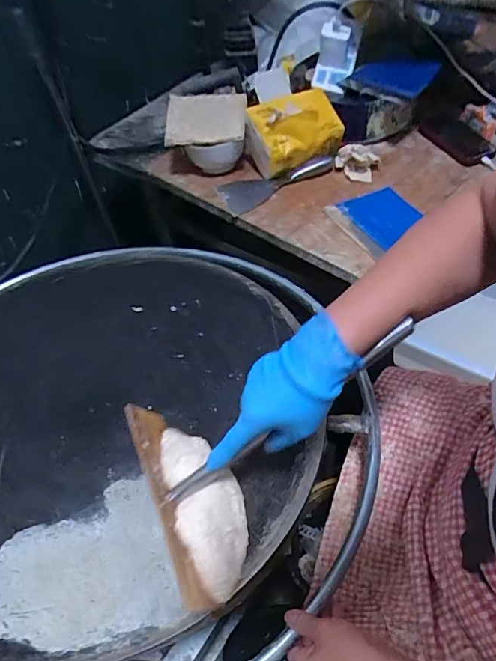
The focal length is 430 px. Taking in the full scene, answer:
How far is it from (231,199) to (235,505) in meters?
0.59

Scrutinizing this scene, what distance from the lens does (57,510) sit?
47.0cm

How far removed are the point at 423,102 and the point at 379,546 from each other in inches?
33.01

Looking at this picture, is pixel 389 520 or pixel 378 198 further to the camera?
pixel 378 198

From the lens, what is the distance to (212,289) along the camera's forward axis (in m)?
0.68

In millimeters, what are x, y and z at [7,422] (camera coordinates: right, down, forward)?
(-295, 124, 556)

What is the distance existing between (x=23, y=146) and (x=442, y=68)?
869 mm

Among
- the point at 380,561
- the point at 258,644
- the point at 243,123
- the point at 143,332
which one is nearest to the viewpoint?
the point at 258,644

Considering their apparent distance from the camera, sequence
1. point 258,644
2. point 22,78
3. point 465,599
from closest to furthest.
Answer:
point 465,599 < point 258,644 < point 22,78

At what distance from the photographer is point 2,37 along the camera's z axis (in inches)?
39.77

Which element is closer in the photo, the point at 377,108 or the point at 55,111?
the point at 377,108

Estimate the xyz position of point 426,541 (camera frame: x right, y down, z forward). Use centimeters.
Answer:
(20.6, 24.4, 43.8)

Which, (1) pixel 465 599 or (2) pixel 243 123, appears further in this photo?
(2) pixel 243 123

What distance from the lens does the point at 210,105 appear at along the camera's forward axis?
97.1cm

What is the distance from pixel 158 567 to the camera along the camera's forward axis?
41.2cm

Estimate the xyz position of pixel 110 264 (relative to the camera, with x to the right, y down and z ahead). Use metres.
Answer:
(-0.215, -0.088, 0.765)

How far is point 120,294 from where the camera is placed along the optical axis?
2.291 feet

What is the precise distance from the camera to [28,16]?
1.01m

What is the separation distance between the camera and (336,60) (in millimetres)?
1003

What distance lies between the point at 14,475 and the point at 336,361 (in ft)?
1.33

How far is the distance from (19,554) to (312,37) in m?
1.16

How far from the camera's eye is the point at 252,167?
919 millimetres

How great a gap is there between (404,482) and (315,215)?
0.48 m
